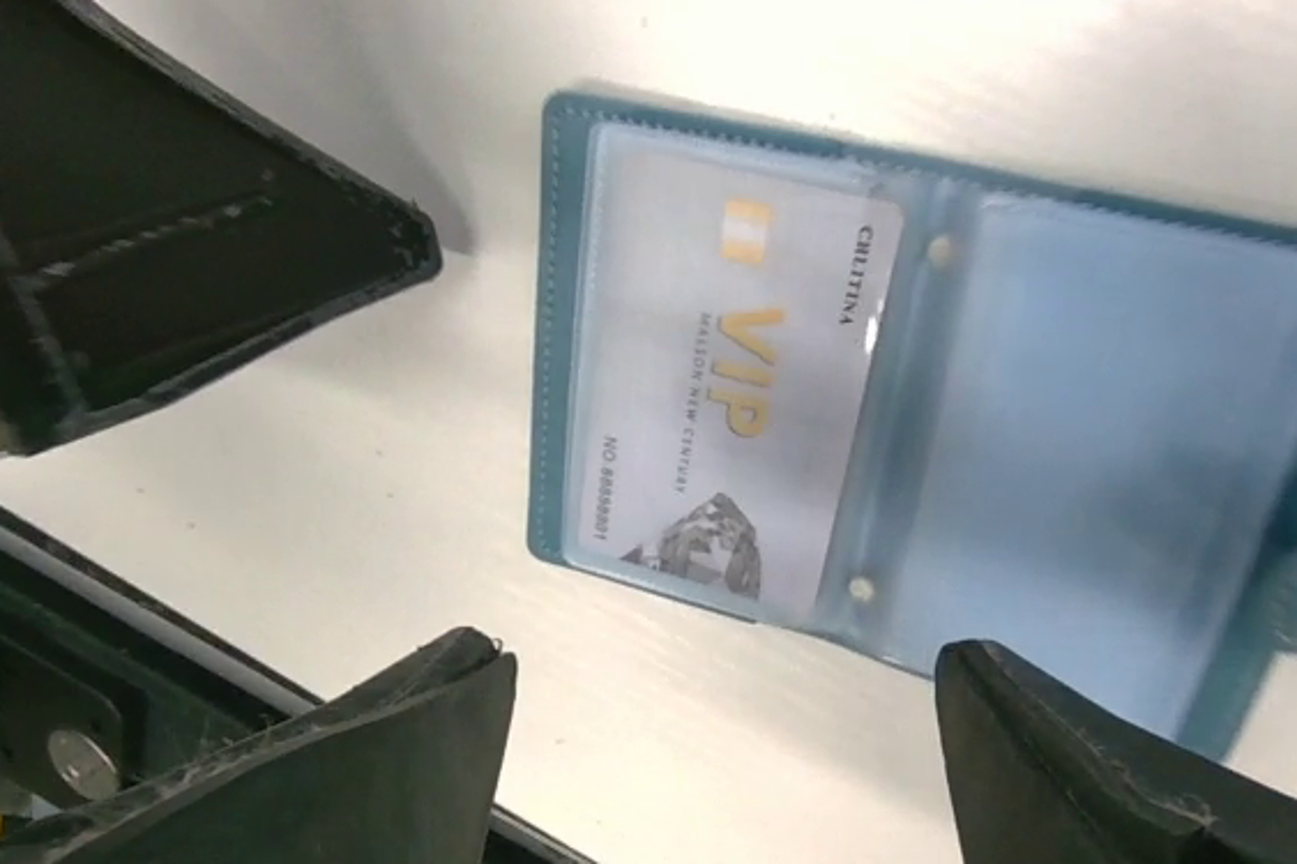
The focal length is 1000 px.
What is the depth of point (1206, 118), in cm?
16.0
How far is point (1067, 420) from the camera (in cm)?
17.7
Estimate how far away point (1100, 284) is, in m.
0.17
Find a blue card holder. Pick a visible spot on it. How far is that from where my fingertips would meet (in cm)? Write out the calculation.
Where the fingertips would meet: at (719, 653), depth ≈ 14.9 cm
Blue card holder: at (957, 402), depth ≈ 18.2 cm
Ahead = object depth - fingertip depth = 18.2 - 14.9 = 3.3 cm
Right of the fingertips ≈ 4.3 cm
Down from the fingertips ≈ -4.2 cm
Total distance = √(ahead² + right² + down²) = √(3.3² + 4.3² + (-4.2)²) = 6.9 cm
